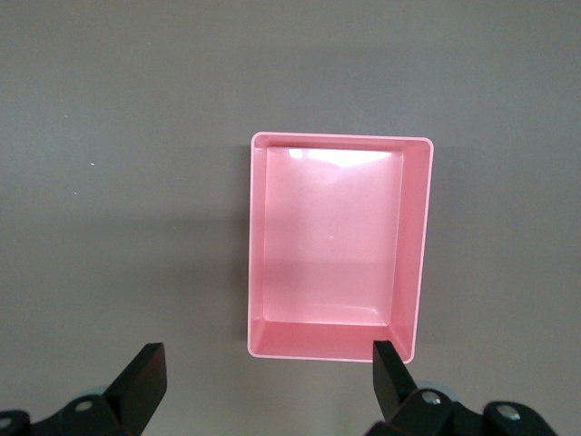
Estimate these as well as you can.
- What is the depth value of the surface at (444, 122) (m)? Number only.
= 0.541
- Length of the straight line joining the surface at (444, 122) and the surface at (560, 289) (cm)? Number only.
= 34.2
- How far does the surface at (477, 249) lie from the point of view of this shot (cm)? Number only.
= 57.2
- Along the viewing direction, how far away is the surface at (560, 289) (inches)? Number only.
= 22.8
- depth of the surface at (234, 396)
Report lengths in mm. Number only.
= 632
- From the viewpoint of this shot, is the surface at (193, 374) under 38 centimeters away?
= no
